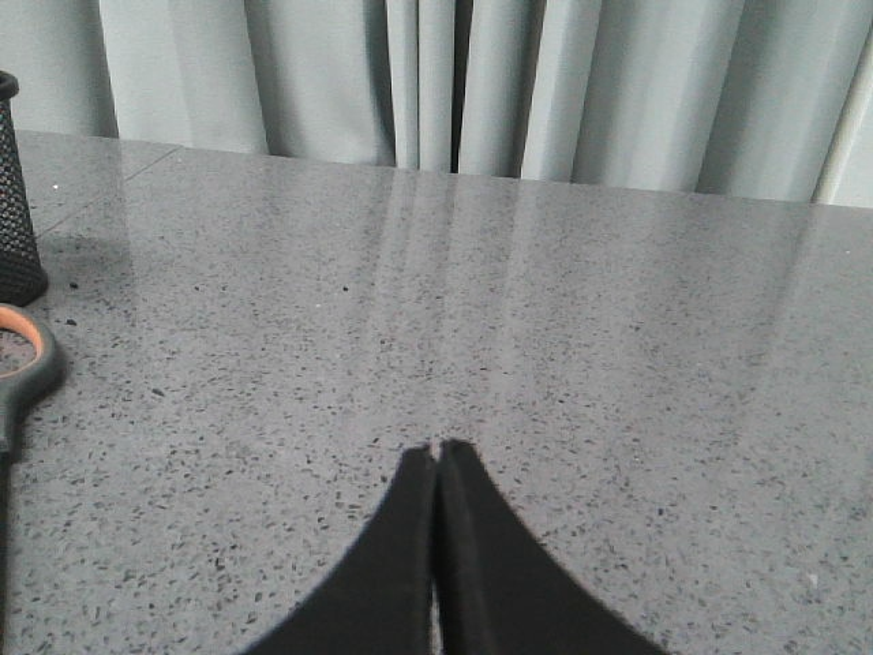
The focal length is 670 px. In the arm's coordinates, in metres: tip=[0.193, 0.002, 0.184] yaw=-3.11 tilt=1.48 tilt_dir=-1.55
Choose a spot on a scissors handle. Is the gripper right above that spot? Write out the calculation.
Scissors handle: at (27, 370)
Spot straight below the gripper: below the picture
Error right in the picture: about -0.151 m
Error up in the picture: about 0.129 m
Picture right, in the arm's axes = (cos(yaw), sin(yaw)) = (cos(-3.11), sin(-3.11)) = (-1.000, -0.032)
Picture up, in the arm's axes = (-sin(yaw), cos(yaw)) = (0.032, -1.000)
Move = error right * picture right + error up * picture up = -0.151 * (-1.000, -0.032) + 0.129 * (0.032, -1.000) = (0.155, -0.124) m
Target = tip + move = (0.193, 0.002) + (0.155, -0.124) = (0.348, -0.122) m
Distance to move = sqrt(0.155^2 + (-0.124)^2) = 0.198 m
Lined up (within 0.02 m)? 0.198 >= 0.02, so no
